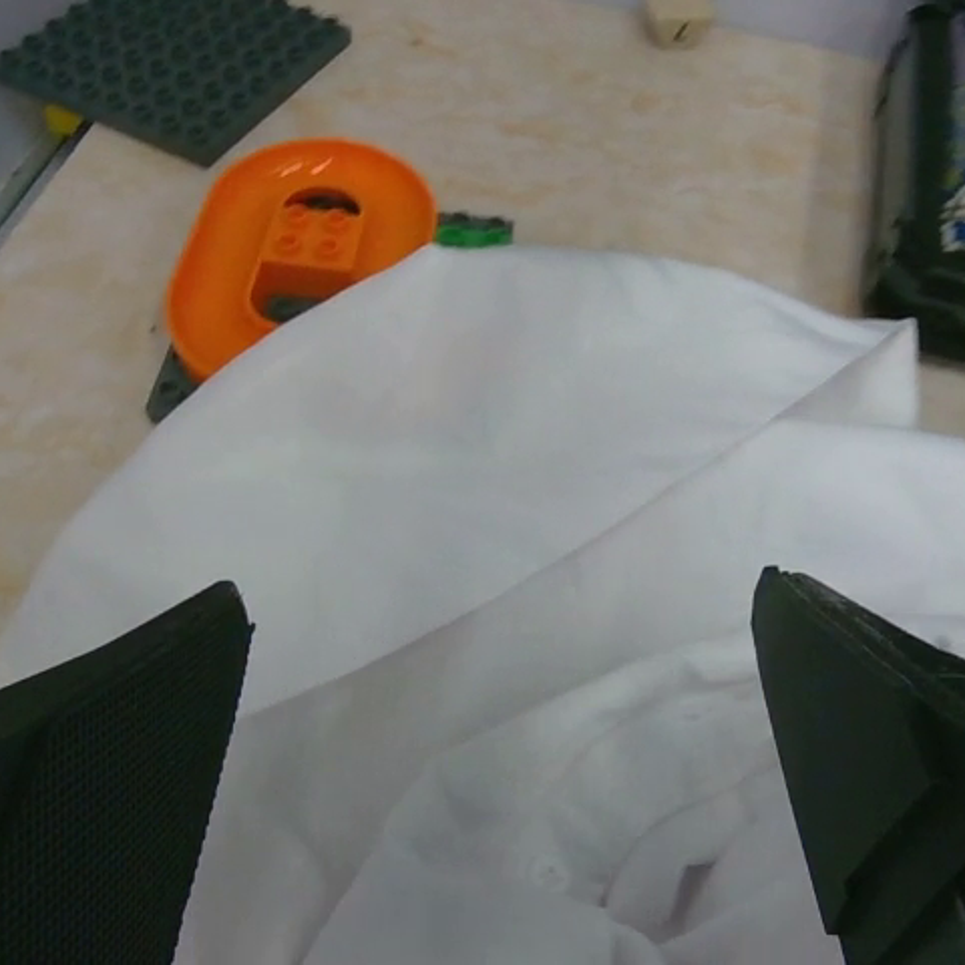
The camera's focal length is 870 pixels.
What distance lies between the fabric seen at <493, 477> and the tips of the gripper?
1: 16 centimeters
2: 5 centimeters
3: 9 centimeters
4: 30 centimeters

1: 16 centimeters

